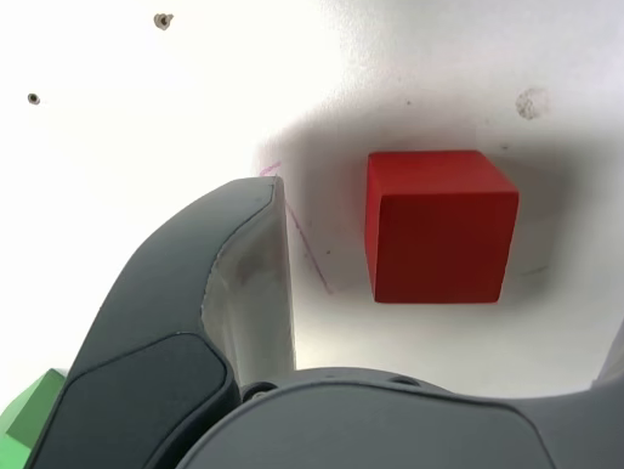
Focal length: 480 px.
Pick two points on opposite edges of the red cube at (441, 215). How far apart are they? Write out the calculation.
True size ≈ 5.3 cm
Edges: (441, 151), (441, 303)
Size in pixels = 303 - 151 = 152 px
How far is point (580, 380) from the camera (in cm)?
21.6
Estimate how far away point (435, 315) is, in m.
0.20
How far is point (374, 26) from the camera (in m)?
0.15
